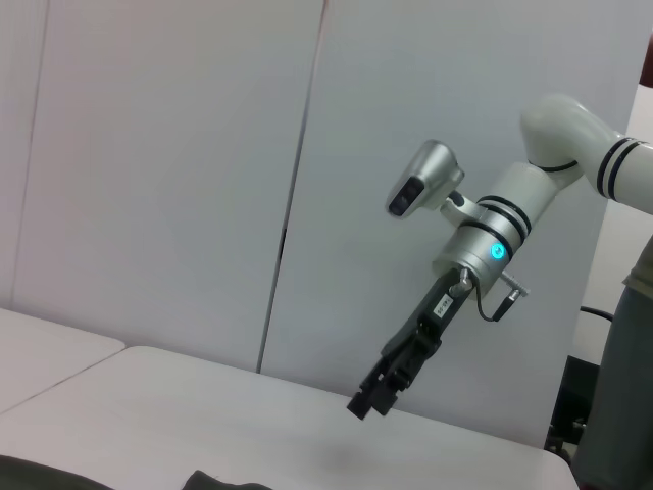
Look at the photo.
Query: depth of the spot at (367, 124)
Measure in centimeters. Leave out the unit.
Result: 78.6
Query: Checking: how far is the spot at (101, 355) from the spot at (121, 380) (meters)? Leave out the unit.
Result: 0.078
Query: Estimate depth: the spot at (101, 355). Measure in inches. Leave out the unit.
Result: 31.6
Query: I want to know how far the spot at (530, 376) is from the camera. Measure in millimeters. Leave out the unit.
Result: 796
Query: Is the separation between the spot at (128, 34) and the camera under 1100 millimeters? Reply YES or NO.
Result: YES
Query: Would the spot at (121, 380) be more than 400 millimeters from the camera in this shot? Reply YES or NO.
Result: YES
